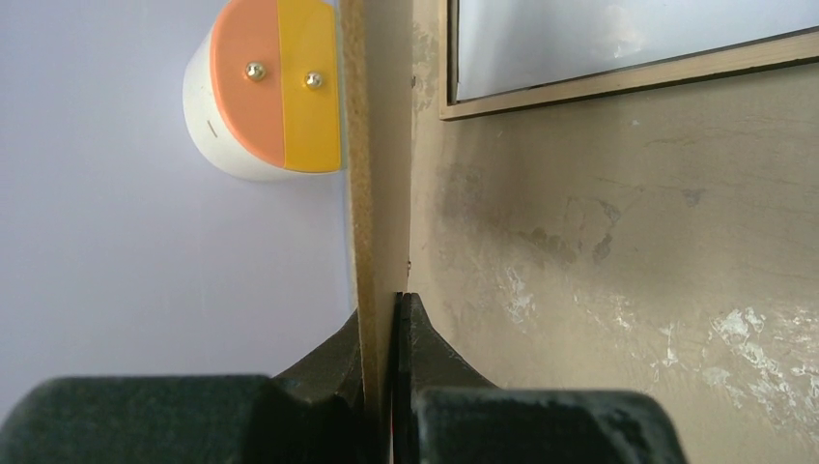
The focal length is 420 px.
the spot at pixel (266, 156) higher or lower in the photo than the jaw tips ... higher
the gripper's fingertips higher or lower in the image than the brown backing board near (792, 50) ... lower
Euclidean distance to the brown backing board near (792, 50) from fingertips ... 36 cm
